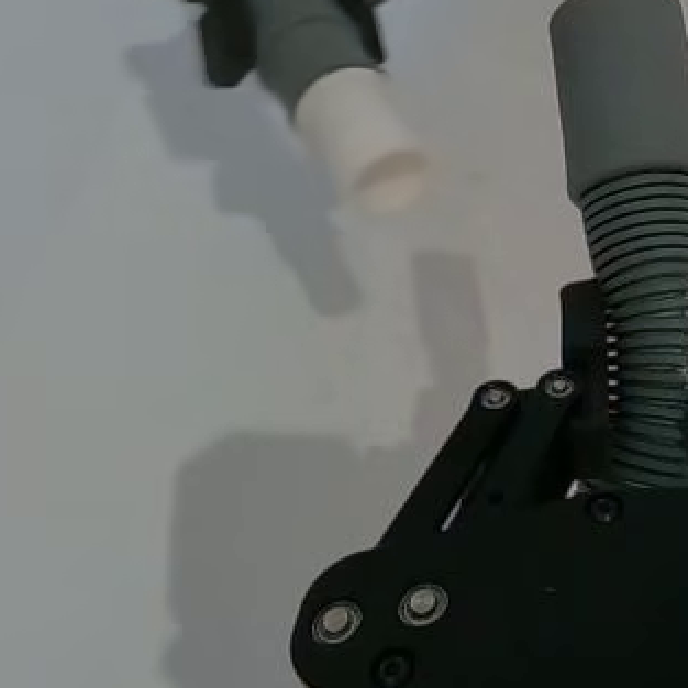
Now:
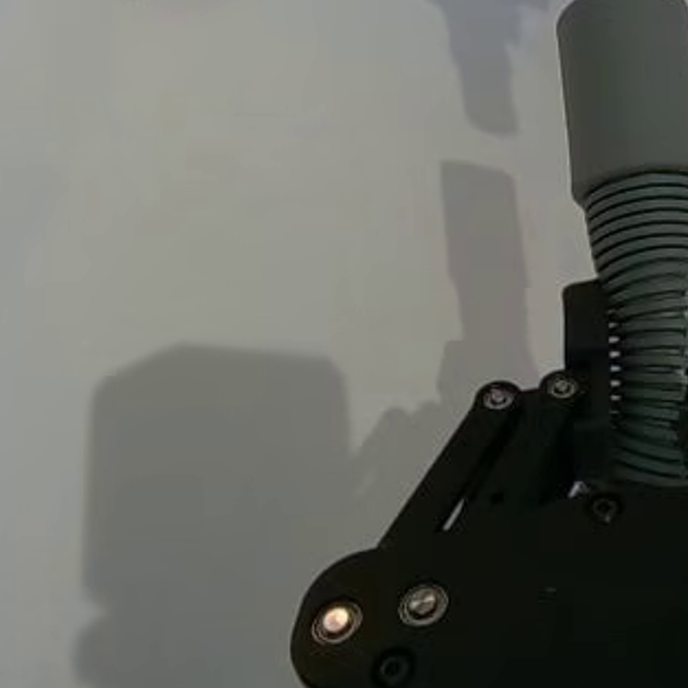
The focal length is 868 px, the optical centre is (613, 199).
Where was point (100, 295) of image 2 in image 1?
out of view
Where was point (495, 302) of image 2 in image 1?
[325, 533]
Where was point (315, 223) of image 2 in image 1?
[101, 554]
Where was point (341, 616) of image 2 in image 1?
on the gripper
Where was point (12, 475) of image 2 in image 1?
out of view
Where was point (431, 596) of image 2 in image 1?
on the gripper
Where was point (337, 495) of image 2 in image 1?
out of view
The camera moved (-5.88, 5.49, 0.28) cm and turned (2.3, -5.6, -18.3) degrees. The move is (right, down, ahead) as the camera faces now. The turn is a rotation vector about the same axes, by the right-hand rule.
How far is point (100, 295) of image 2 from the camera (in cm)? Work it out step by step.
In image 1: out of view, so can't triangulate
Depth by eye ≈ 18.8 cm
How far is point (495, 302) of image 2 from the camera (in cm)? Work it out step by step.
In image 1: (325, 533)
Lens distortion: small
Without the rotation = (325, 533) rotated by (-2.3, 5.6, 18.3) degrees = (319, 469)
Parallax in x = 319 - 495 = -176 px
Pixels from centre = 319 - 613 = -294 px
Depth = (focal length × move right - pixels from centre × move ahead) / parallax = (868 × (-5.88) - (-294) × 0.28) / (-176) = (-5103.84 - (-82.32)) / (-176) = -5021.52 / (-176) = 28.5 cm
